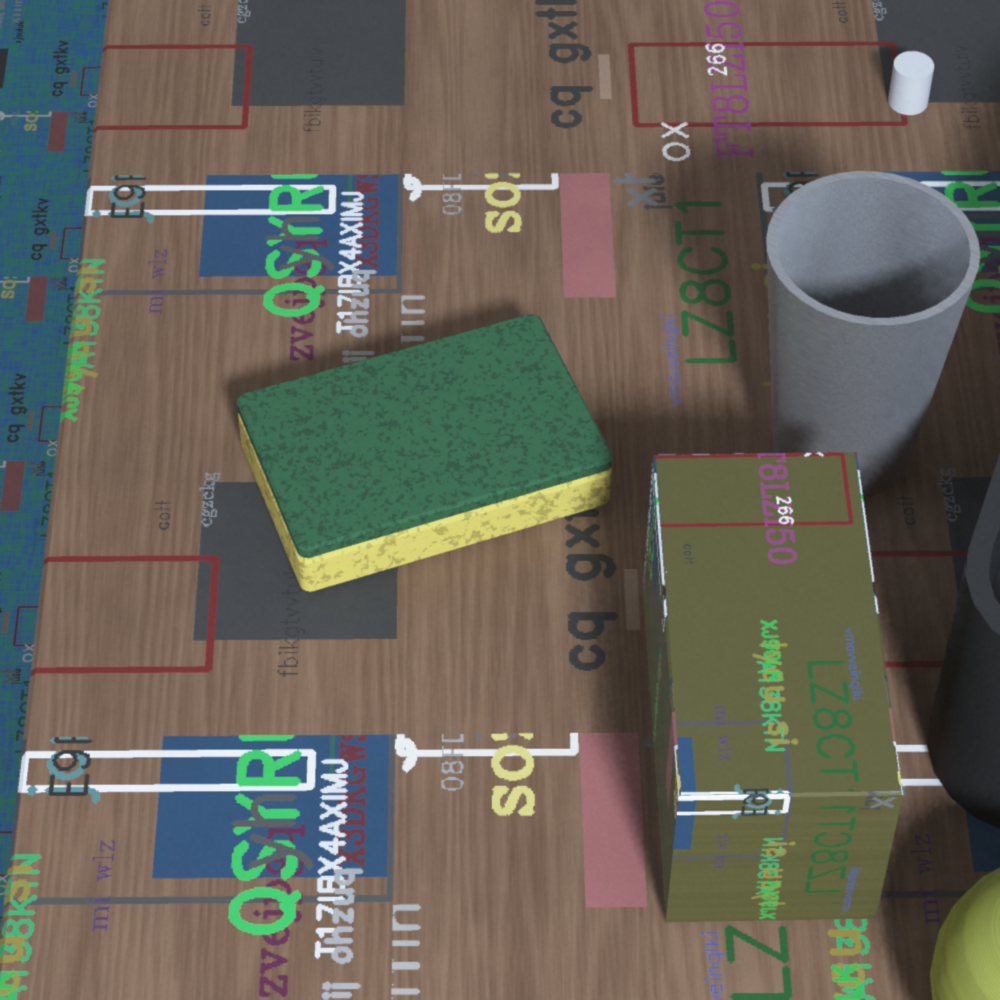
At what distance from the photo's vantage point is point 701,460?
0.84 m

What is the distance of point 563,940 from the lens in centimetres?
81.8

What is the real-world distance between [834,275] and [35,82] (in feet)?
4.36

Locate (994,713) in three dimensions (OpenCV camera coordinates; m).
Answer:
(0.145, 0.063, 0.804)

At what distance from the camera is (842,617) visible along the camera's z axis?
806 mm

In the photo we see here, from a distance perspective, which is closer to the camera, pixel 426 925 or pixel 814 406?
pixel 426 925

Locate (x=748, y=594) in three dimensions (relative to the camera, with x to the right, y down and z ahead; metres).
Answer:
(0.073, 0.028, 0.811)

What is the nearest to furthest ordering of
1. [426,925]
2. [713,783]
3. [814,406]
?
1. [713,783]
2. [426,925]
3. [814,406]

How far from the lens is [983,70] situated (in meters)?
1.06

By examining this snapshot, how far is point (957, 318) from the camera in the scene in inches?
33.90

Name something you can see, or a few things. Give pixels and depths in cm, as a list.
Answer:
- box [767,689]: 79.0 cm
- cap [911,83]: 102.7 cm

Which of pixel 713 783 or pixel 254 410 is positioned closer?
pixel 713 783

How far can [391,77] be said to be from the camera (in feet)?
3.45

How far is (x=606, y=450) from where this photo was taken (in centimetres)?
90.4

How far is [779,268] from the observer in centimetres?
85.5

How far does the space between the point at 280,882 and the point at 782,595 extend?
17.4 centimetres

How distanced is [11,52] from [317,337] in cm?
125.4

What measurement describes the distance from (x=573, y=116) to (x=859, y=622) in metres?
0.31
